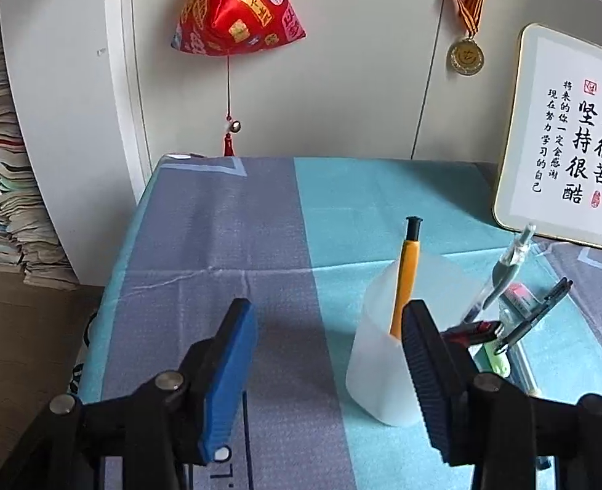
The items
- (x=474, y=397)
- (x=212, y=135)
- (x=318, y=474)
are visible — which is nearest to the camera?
(x=474, y=397)

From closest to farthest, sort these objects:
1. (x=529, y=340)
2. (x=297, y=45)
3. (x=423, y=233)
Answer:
(x=529, y=340) → (x=423, y=233) → (x=297, y=45)

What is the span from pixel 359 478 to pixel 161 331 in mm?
176

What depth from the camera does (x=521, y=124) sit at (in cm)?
34.3

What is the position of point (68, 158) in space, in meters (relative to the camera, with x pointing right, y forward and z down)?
(-0.445, 0.604, -0.151)

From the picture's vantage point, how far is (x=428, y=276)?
0.699 feet

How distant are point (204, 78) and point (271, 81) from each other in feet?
0.38

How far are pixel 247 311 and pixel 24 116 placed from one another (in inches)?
27.69

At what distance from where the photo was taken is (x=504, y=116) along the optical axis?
646mm

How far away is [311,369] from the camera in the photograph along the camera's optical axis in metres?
0.26

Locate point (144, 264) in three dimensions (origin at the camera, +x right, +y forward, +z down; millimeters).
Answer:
(-140, 320, 19)

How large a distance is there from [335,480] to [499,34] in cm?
70.2

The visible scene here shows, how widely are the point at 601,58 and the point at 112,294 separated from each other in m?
0.57

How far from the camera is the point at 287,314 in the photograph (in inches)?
11.56

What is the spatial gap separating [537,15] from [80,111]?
2.757 ft

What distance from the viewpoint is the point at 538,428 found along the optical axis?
6.3 centimetres

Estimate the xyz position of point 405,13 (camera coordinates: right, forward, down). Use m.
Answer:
(0.165, 0.516, -0.377)

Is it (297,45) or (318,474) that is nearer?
(318,474)

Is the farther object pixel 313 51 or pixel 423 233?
pixel 313 51

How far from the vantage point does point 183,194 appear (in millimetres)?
400

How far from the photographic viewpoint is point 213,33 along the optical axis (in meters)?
0.39

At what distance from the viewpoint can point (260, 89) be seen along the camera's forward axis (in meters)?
0.60

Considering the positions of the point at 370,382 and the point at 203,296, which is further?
the point at 203,296
